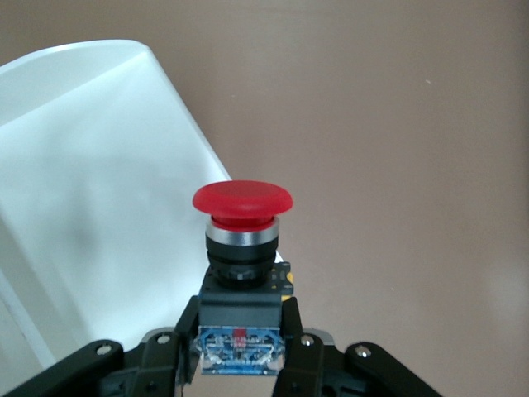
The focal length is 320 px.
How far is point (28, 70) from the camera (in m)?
0.248
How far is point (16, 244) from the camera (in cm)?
27.9
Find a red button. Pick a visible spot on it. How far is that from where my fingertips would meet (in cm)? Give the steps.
Where the fingertips would meet: pixel (245, 316), depth ≈ 16.4 cm
Red button: pixel (241, 206), depth ≈ 12.0 cm
Forward = object depth - fingertip depth = 12.0 - 16.4 = -4.4 cm
Right of the fingertips ≈ 0.1 cm
Down from the fingertips ≈ -5.7 cm
Distance = sqrt(forward^2 + right^2 + down^2) = sqrt((-4.4)^2 + 0.1^2 + (-5.7)^2) = 7.2 cm
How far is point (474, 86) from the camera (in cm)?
50.7
